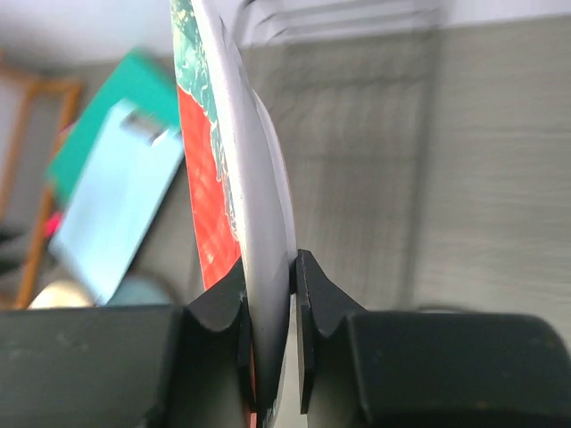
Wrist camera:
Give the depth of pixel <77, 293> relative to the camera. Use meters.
Somewhere near 0.653 m.
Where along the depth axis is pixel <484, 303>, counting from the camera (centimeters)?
About 38.6 cm.
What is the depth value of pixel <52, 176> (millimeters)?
Roughly 718 mm.
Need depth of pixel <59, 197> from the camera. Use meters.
Around 0.724 m.
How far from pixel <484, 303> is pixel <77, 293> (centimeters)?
I'd say 67.3 cm.
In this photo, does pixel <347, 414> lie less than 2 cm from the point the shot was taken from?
no
